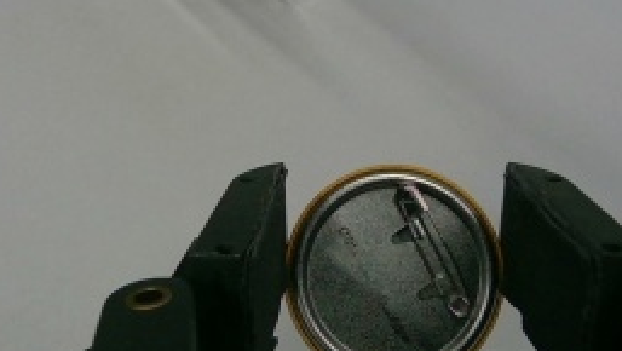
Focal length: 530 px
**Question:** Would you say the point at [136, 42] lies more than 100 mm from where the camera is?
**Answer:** yes

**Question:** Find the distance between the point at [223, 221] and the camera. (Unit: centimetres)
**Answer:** 8.1 cm

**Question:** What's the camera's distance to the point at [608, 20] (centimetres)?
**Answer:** 22.3 cm

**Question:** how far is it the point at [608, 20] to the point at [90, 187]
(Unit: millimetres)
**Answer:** 223 mm

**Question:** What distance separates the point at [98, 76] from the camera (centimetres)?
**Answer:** 22.0 cm

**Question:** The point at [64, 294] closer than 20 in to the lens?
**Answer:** yes

